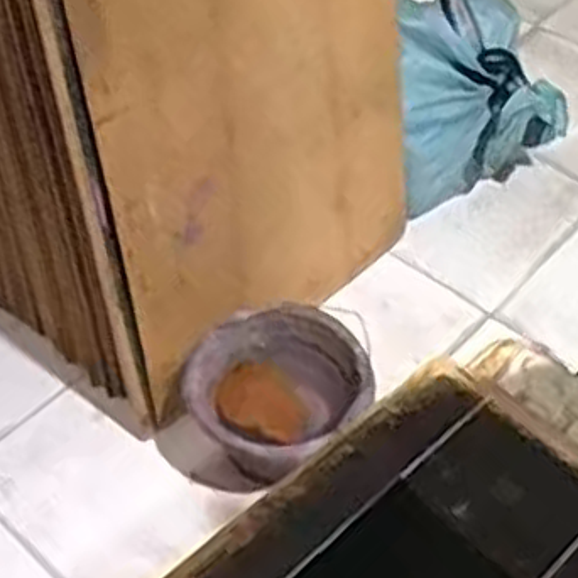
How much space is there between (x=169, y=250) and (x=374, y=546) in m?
0.87

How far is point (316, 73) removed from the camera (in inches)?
58.76

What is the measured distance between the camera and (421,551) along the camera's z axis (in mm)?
640

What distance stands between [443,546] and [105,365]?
106.0cm

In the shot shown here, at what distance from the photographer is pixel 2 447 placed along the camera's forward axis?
157.3cm

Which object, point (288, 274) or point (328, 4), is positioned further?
point (288, 274)

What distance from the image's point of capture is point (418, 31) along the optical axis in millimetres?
1831

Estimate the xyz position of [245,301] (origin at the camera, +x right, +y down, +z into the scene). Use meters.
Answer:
(-0.067, 0.019, 1.602)

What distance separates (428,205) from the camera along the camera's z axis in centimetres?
193.2

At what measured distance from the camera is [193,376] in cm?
154.7

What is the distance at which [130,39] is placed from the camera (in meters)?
1.20

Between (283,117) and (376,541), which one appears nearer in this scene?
(376,541)

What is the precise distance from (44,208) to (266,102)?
378 millimetres

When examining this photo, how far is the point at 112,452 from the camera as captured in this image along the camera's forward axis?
5.248ft

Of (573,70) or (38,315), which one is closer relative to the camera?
(38,315)

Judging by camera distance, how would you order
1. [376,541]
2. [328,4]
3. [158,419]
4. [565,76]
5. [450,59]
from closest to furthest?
1. [376,541]
2. [328,4]
3. [158,419]
4. [450,59]
5. [565,76]

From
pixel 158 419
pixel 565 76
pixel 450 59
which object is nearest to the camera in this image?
pixel 158 419

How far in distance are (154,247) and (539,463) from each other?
836 millimetres

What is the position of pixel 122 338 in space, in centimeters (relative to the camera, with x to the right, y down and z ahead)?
(-25.0, 7.5, 155.4)

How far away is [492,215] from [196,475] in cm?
76.5

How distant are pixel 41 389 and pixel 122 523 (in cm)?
28.0

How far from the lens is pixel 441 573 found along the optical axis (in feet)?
2.07

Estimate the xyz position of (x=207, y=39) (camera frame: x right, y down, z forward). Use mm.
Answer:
(-105, -320, 1307)
